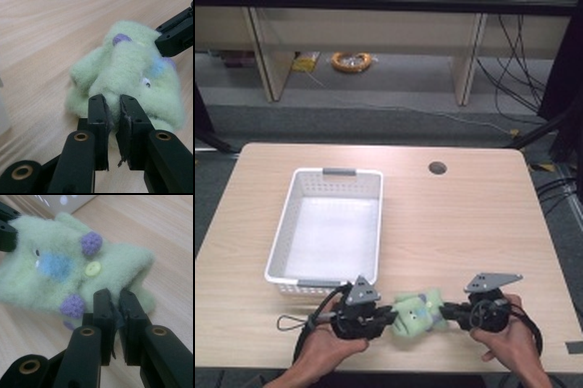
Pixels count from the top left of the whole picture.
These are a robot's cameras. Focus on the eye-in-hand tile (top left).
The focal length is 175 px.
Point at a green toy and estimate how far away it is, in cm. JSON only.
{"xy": [128, 76], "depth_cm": 10.0}
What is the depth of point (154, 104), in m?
0.10
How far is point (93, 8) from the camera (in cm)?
23.8
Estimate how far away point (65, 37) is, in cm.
19.9
